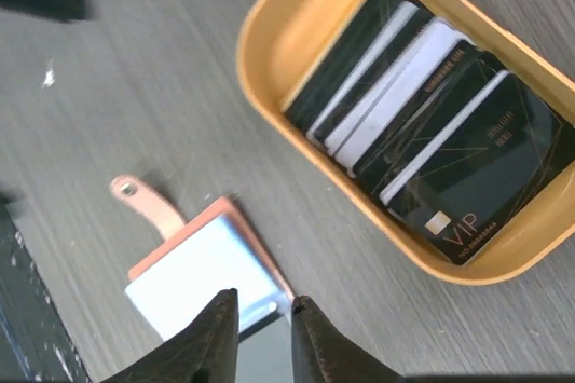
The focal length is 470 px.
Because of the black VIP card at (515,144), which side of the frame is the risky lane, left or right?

Right

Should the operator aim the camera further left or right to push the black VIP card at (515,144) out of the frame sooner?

Left

